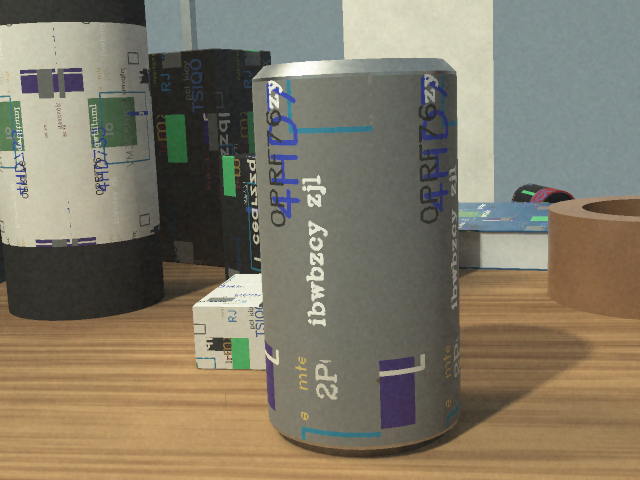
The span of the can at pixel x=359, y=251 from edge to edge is 6.3 cm.
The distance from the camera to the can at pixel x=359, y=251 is 25.2 cm.
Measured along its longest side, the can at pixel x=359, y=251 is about 12.1 cm.
